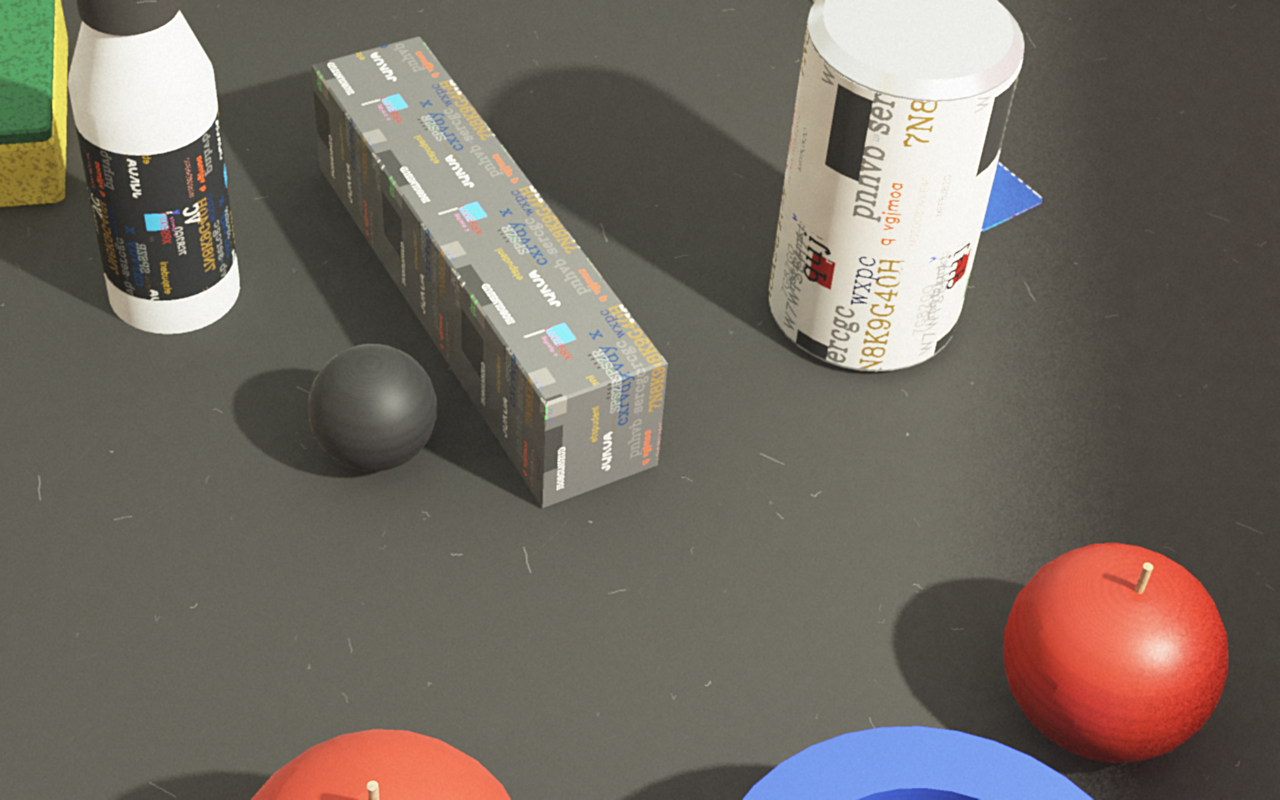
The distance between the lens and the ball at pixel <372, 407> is 58 centimeters.
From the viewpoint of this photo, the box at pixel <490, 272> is 61 centimeters away.
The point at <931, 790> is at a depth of 49 centimeters.
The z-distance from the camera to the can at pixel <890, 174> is 59 centimeters.
